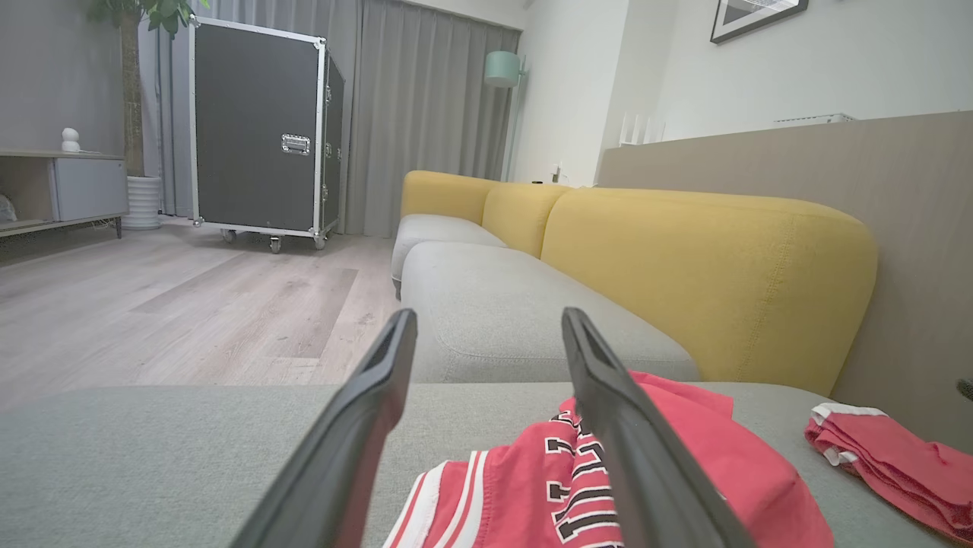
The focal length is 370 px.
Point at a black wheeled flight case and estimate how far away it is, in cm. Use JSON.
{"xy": [259, 129], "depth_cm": 214.5}
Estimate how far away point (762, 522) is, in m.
0.25
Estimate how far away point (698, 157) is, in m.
1.28
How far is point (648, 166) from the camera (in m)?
1.55
